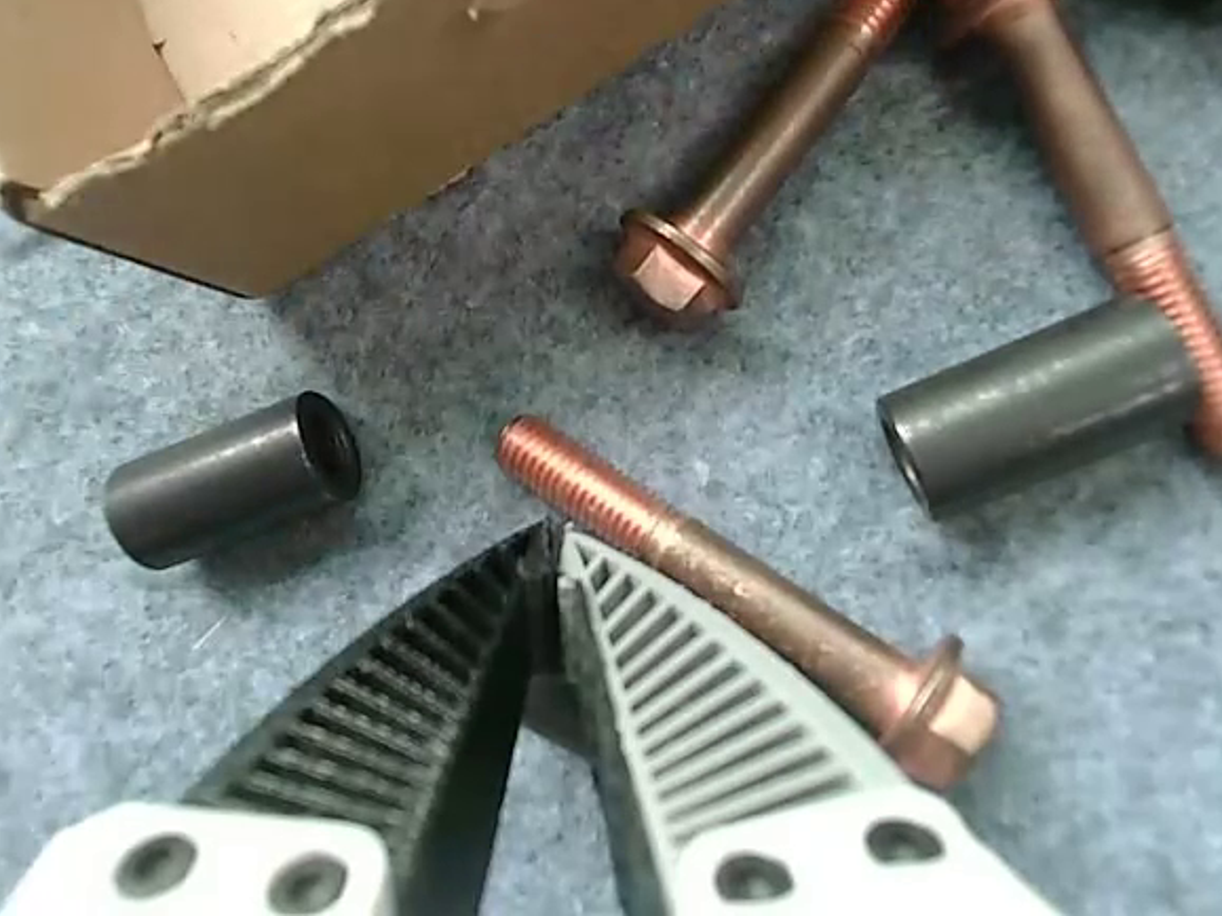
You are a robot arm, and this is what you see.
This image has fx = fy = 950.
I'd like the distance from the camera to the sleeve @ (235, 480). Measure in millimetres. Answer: About 137 millimetres
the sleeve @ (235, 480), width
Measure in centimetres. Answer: About 1.7 centimetres
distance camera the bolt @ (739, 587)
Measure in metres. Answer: About 0.127 metres
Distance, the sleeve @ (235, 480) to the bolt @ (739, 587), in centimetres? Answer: About 7.3 centimetres
